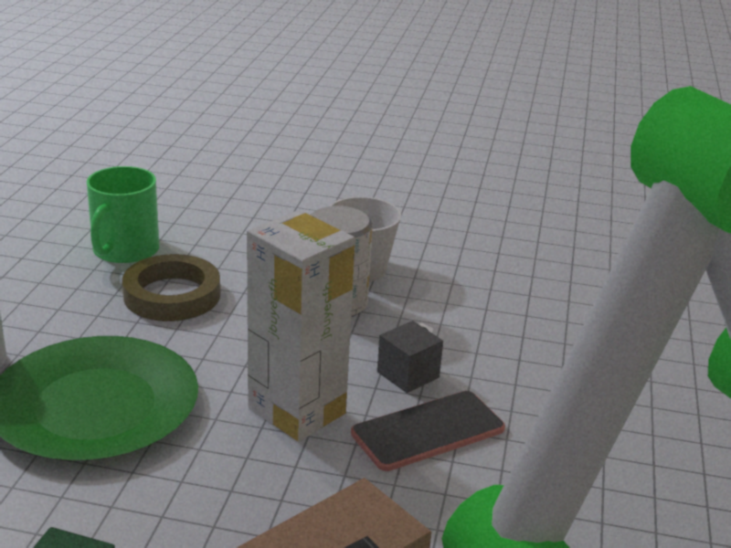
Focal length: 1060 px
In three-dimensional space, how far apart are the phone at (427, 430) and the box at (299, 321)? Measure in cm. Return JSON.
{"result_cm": 17.9}
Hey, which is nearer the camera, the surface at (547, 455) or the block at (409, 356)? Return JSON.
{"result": "surface at (547, 455)"}
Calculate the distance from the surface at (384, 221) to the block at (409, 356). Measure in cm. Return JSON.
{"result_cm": 27.8}
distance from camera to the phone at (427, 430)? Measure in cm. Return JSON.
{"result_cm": 102.1}
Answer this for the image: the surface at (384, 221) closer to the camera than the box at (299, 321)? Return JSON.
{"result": false}
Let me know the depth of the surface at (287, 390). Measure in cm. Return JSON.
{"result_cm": 99.2}
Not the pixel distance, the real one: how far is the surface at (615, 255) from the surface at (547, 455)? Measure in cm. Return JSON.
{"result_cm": 76.4}
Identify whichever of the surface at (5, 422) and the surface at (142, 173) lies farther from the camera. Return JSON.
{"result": "surface at (142, 173)"}
